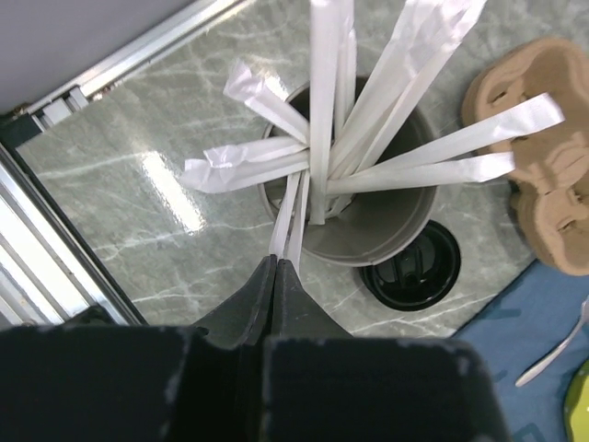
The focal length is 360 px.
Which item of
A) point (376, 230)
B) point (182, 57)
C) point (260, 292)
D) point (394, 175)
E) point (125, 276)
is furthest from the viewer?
point (125, 276)

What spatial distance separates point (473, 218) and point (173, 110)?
31.9 cm

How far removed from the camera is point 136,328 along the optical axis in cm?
3.5

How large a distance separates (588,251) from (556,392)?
194mm

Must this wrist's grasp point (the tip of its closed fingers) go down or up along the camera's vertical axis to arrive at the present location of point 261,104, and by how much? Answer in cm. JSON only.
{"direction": "up", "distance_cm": 7.0}

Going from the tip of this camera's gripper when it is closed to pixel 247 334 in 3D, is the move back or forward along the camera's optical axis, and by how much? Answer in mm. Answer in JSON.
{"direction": "back", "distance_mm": 76}

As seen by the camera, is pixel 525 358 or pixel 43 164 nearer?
pixel 43 164

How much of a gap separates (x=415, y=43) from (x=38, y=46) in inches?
11.90

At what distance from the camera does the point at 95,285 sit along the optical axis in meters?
0.349

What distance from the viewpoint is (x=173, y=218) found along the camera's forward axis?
1.135ft

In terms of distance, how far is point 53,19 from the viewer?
283 mm

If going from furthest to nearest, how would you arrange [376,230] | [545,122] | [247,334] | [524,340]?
[524,340] → [376,230] → [545,122] → [247,334]

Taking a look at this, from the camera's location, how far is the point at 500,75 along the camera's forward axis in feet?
0.965

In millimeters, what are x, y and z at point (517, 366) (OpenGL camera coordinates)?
(258, -164, -410)

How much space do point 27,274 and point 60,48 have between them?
0.685ft

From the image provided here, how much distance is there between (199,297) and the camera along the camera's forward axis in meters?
0.362

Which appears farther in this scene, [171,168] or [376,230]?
[171,168]

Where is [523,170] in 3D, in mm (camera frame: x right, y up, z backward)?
(200, 46, -311)

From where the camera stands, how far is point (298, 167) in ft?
0.683

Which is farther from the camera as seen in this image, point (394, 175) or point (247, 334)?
point (394, 175)

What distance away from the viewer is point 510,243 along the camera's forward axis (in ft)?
1.271

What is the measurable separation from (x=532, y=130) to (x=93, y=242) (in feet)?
1.163

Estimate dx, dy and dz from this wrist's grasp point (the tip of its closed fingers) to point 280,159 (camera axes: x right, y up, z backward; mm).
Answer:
(-1, 53, -49)

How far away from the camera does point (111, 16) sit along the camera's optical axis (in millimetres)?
293

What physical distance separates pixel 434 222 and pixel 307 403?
31.6 centimetres

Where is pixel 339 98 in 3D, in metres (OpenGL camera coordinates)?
(0.024, 0.066, -0.189)

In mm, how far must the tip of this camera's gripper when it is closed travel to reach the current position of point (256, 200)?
208
